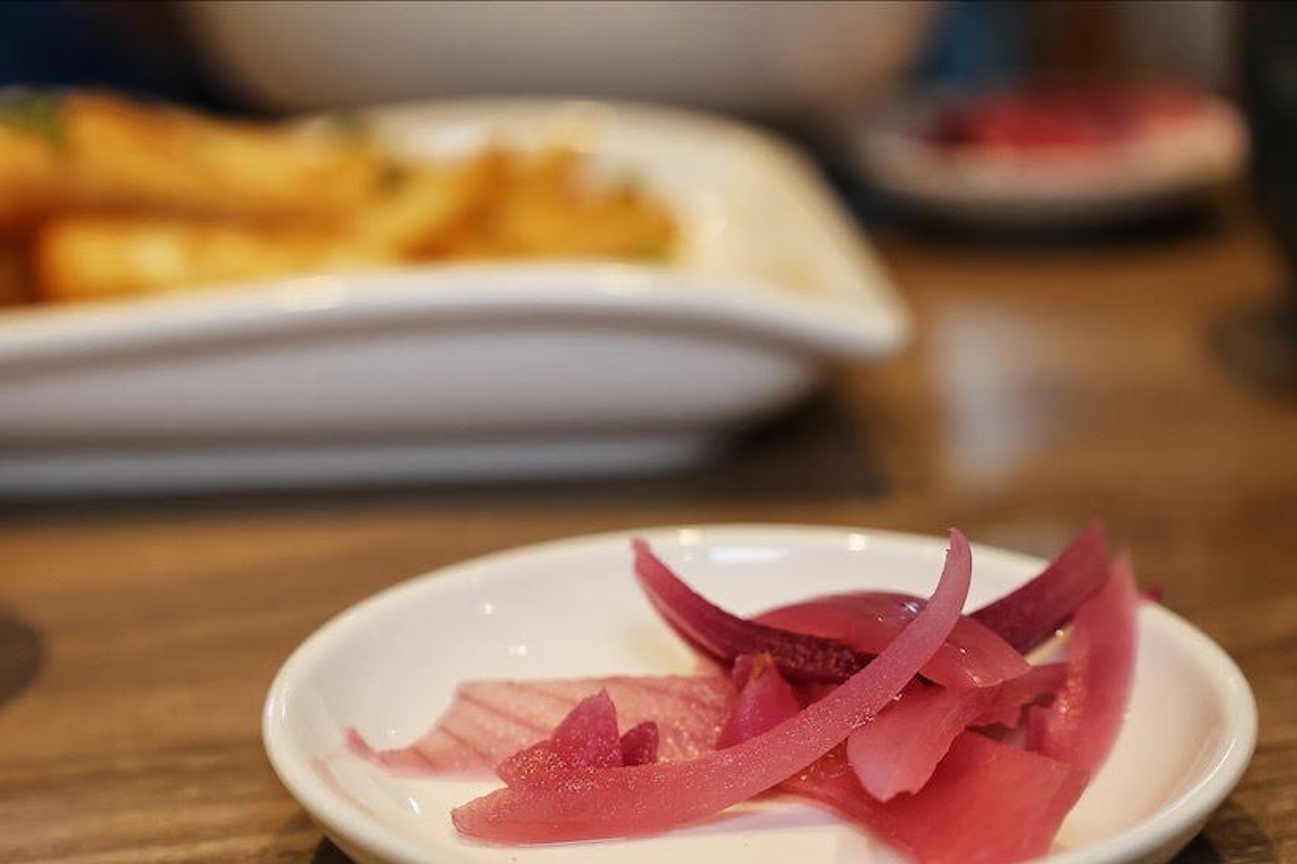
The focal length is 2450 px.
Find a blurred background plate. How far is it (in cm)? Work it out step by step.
Pixel: (1046, 165)
Opposite edges: (858, 165), (1245, 159)
Size in the image = sqrt((1245 - 858)**2 + (165 - 159)**2) = 387 px
True size ~ 9.4 cm
Distance = focal length * true size / size in the image = 2450 * 9.4 / 387 = 59.5 cm
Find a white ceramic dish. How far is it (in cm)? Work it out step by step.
Pixel: (759, 852)
Opposite edges: (264, 729), (1207, 810)
Size in the image = sqrt((1207 - 264)**2 + (810 - 729)**2) = 946 px
True size ~ 10.3 cm
Distance = focal length * true size / size in the image = 2450 * 10.3 / 946 = 26.7 cm
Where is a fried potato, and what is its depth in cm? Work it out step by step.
Pixel: (173, 256)
Opposite edges: (34, 259), (348, 250)
Size in the image = sqrt((348 - 34)**2 + (259 - 250)**2) = 314 px
True size ~ 5.1 cm
Distance = focal length * true size / size in the image = 2450 * 5.1 / 314 = 39.8 cm
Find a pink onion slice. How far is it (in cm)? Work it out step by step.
Pixel: (713, 769)
Opposite edges: (473, 837), (966, 594)
Size in the image = sqrt((966 - 473)**2 + (837 - 594)**2) = 550 px
True size ~ 5.9 cm
Distance = focal length * true size / size in the image = 2450 * 5.9 / 550 = 26.3 cm
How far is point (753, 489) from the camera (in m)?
0.401
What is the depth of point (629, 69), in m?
0.552
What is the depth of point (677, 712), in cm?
28.2
